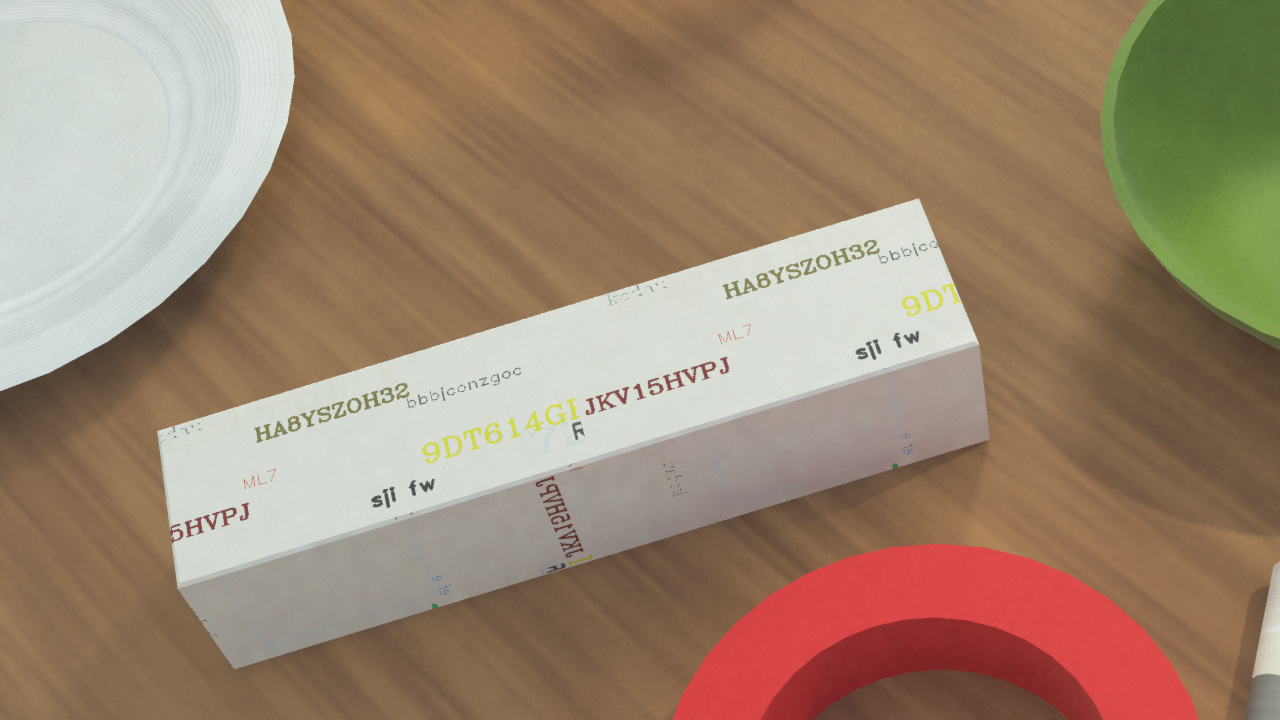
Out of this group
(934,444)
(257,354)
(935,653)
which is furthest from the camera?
(257,354)

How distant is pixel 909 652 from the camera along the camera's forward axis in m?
0.501

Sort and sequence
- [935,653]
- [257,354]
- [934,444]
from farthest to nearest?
[257,354], [934,444], [935,653]

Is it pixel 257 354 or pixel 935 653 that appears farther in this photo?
pixel 257 354

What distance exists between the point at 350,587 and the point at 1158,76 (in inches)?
9.01

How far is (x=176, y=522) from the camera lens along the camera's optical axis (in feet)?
1.701

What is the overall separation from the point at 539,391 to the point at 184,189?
5.87 inches

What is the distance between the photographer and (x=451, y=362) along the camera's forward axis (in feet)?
1.739

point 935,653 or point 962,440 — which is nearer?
point 935,653

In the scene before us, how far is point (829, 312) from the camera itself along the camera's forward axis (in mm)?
518

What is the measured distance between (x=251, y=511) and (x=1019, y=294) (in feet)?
0.629

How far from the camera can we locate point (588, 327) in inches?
20.81

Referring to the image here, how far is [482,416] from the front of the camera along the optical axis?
0.520m

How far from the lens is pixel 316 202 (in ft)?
2.037

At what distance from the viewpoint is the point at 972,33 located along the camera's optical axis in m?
0.612

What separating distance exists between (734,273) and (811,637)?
0.294 ft

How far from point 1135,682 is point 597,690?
0.122 meters

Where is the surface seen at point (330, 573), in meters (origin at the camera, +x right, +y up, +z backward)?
(-0.070, -0.048, -0.518)

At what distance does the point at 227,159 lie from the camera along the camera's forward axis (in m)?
0.618

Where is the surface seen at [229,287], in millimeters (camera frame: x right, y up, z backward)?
(-109, 19, -609)

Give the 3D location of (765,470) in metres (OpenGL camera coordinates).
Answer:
(0.029, -0.025, -0.526)

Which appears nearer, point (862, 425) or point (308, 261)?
point (862, 425)

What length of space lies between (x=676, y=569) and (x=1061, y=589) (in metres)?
0.094
